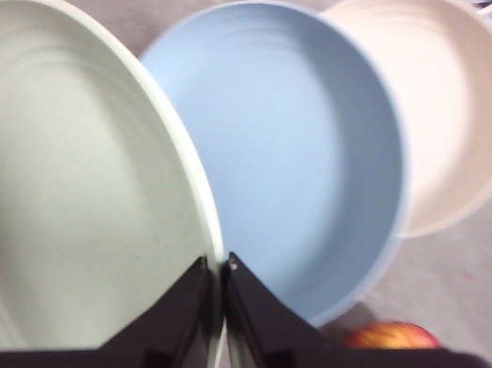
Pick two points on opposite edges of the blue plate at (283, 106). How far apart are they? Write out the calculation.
True size ≈ 18.1 cm
Edge pixels: (232, 3), (361, 292)
Size in pixels = √((361 - 232)² + (292 - 3)²) = 316 px
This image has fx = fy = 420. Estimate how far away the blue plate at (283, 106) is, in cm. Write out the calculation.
Distance = focal length · true size / size in pixels = 420 · 18.1 / 316 = 24.1 cm
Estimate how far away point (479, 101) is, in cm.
33.5
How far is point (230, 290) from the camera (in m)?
0.106
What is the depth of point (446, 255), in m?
0.456
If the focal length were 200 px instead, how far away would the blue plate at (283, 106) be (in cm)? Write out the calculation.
Distance = focal length · true size / size in pixels = 200 · 18.1 / 316 = 11.5 cm
